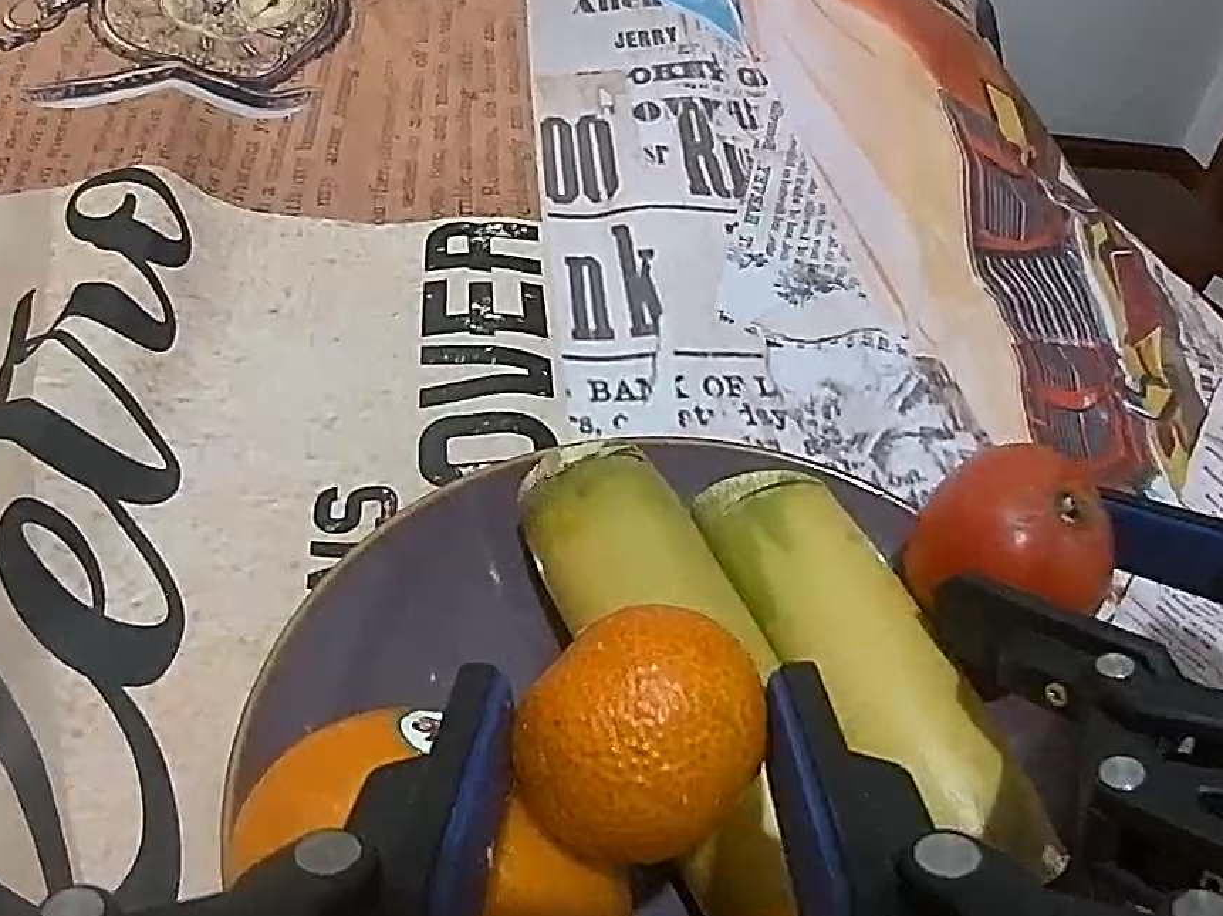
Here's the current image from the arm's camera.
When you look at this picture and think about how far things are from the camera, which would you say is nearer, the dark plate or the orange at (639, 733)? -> The orange
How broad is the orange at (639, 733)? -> 3.6 centimetres
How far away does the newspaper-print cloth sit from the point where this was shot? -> 26.2 centimetres
